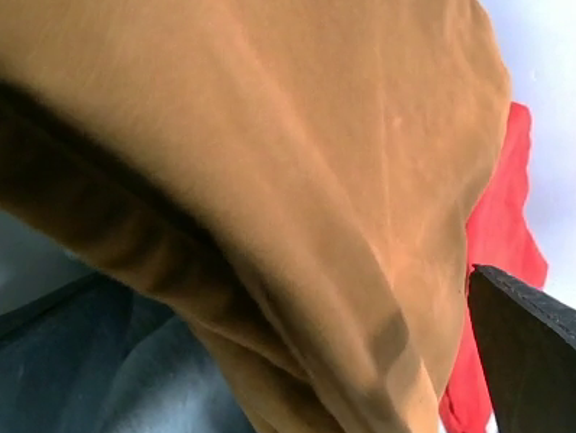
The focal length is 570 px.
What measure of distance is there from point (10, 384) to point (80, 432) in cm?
3.1

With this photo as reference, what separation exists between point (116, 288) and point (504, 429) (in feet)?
0.318

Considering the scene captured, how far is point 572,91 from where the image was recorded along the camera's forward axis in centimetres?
58.8

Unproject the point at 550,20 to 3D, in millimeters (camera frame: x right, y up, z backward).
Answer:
(270, 201, -564)

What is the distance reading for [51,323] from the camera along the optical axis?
10.9cm

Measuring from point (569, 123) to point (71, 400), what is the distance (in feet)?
2.035

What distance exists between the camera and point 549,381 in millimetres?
97

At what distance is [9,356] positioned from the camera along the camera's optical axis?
9.5 cm

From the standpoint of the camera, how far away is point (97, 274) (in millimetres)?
140

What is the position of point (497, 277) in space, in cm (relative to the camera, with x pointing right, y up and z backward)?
(4.9, -1.4, -12.9)

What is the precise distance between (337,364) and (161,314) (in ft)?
0.223

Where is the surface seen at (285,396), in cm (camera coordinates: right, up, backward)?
(0.0, -4.2, -13.3)

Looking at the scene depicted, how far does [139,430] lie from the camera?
15.2 cm

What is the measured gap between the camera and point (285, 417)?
0.448 ft

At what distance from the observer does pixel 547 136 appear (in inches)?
24.67

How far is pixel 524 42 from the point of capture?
587 mm

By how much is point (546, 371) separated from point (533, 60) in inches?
22.60
